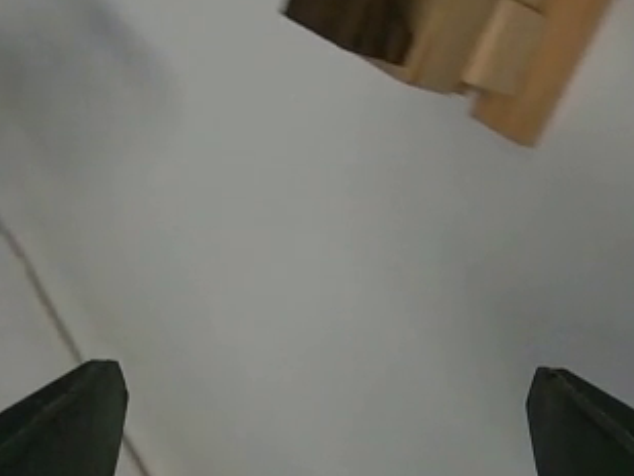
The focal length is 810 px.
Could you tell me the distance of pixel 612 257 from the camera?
0.922 feet

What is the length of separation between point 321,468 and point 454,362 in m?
0.089

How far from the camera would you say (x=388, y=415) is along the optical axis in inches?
13.47

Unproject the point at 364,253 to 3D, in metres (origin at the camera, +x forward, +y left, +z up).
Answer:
(0.350, -0.021, -0.007)

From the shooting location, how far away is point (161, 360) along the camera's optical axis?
43.8 cm

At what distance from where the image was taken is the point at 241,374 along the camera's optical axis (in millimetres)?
399

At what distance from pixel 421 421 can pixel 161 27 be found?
0.818 feet

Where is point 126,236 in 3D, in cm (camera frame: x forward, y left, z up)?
(45.6, 10.7, 0.0)

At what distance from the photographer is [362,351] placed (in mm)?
351

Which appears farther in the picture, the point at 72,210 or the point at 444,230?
the point at 72,210

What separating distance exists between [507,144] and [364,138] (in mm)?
68

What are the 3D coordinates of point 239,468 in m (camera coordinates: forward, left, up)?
(0.400, 0.039, -0.116)

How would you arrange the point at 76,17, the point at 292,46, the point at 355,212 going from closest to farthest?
1. the point at 355,212
2. the point at 292,46
3. the point at 76,17

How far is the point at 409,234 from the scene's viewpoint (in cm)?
33.6

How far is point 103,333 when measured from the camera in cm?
47.1

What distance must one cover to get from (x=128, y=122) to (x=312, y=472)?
21.9cm

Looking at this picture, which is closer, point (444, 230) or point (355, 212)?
point (444, 230)

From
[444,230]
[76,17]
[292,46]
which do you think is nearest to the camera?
[444,230]

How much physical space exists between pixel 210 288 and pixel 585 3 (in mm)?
226

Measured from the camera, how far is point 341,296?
0.359 m

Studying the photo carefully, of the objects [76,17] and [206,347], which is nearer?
[206,347]

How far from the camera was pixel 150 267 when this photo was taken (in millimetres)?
443

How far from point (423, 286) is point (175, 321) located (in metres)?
0.157
